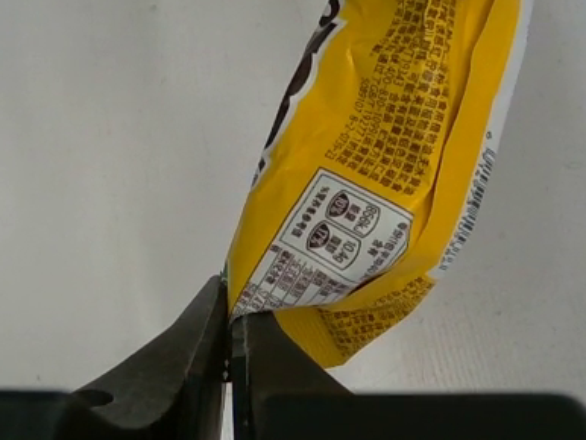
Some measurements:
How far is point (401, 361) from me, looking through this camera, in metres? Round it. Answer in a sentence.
Seen from the camera, point (401, 361) lies at a depth of 0.31 metres.
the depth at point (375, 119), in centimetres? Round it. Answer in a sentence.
Seen from the camera, point (375, 119) lies at a depth of 12 centimetres.
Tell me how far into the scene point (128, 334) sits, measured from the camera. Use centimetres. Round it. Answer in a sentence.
From the lens, point (128, 334) is about 33 centimetres away.
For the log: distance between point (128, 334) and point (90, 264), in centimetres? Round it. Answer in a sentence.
The estimated distance from point (90, 264) to point (128, 334) is 5 centimetres.
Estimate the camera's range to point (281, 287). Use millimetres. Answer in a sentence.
The range from the camera to point (281, 287) is 116 millimetres.
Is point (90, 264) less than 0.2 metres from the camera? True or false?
false
